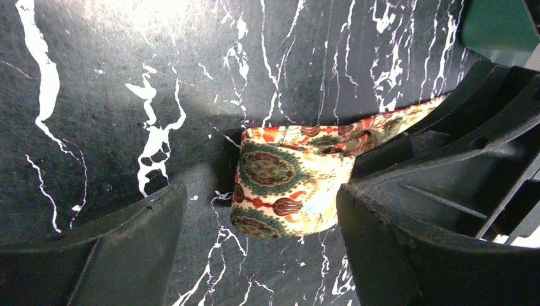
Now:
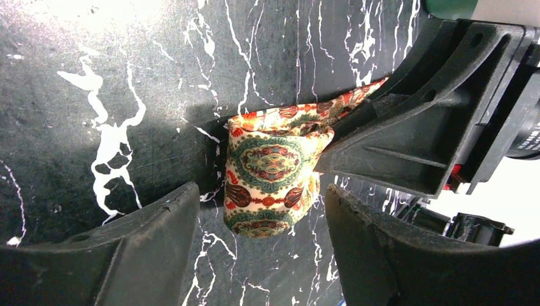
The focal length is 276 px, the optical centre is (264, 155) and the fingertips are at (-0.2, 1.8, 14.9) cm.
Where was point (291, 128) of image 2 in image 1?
[309, 146]
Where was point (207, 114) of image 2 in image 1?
[235, 125]
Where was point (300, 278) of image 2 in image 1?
[305, 285]
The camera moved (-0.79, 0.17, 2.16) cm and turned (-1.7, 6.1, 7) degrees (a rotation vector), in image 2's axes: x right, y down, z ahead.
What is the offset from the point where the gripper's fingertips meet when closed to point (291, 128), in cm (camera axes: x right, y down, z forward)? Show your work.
In image 1: (309, 146)
Lens distortion: small
With the camera's turn undone = (309, 146) rotated by (1.7, -6.1, -7) degrees = (277, 134)
Parallax in x = 277 - 291 = -14 px
Pixels from centre = 277 - 264 = 13 px
Depth = (focal length * move right - pixels from centre * move ahead) / parallax = (276 * (-0.79) - 13 * 2.16) / (-14) = (-218.04 - 28.08) / (-14) = -246.12 / (-14) = 17.6 cm
Right of the camera = (x - centre x) * depth / focal length = (291 - 264) * 17.6 / 276 = 1.7 cm
Down from the camera = (y - centre y) * depth / focal length = (128 - 155) * 17.6 / 276 = -1.7 cm
From the fingertips = (right, down, depth) - fingertips = (1.7, -1.7, 17.6) - (-0.2, 1.8, 14.9) = (1.9, -3.5, 2.7) cm
Would closing now pinch that exact spot? no
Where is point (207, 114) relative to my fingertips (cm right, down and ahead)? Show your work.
In image 1: (235, 125)
Lens distortion: small
With the camera's turn undone = (235, 125) rotated by (1.7, -6.1, -7) degrees = (201, 122)
Parallax in y = 122 - 114 = 8 px, too small to triangulate
Depth by eye: about 14.4 cm
Right of the camera = (x - centre x) * depth / focal length = (207 - 264) * 14.4 / 276 = -3.0 cm
Down from the camera = (y - centre y) * depth / focal length = (114 - 155) * 14.4 / 276 = -2.1 cm
From the fingertips = (right, down, depth) - fingertips = (-3.0, -2.1, 14.4) - (-0.2, 1.8, 14.9) = (-2.8, -3.9, -0.5) cm
Would closing now pinch that exact spot? no
